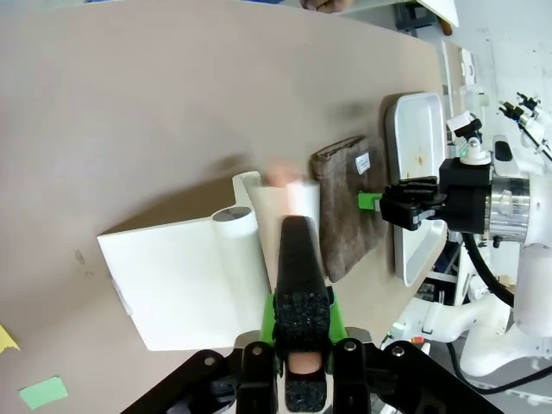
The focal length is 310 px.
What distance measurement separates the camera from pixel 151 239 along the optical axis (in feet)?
0.62

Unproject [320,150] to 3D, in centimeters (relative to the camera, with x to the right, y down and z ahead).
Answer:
(5.2, -7.1, 35.8)

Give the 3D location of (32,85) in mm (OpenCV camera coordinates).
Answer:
(-153, -79, 142)

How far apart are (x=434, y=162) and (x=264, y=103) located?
1.821 ft

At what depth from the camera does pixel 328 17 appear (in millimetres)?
342

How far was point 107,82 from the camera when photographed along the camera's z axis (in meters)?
0.18

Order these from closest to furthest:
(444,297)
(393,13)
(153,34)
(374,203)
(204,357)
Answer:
(204,357) < (153,34) < (374,203) < (444,297) < (393,13)

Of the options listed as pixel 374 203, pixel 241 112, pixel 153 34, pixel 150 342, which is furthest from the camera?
pixel 374 203

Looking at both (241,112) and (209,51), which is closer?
(209,51)

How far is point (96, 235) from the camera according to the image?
0.19 metres

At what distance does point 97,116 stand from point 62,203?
6.2 centimetres

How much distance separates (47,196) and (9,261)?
5.1cm

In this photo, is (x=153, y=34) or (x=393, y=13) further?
(x=393, y=13)

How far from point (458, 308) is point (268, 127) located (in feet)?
2.64

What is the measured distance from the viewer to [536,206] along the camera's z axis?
246 millimetres

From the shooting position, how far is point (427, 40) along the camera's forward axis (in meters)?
2.63

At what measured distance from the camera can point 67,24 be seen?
0.15m

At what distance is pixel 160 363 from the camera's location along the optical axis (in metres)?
0.23

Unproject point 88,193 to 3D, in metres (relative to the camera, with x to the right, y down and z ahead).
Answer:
(-0.125, -0.012, 0.183)

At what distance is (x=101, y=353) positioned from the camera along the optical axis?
0.20m

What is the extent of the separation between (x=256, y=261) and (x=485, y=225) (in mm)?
264

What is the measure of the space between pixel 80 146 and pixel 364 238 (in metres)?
0.37

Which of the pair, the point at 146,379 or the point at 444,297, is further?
the point at 444,297
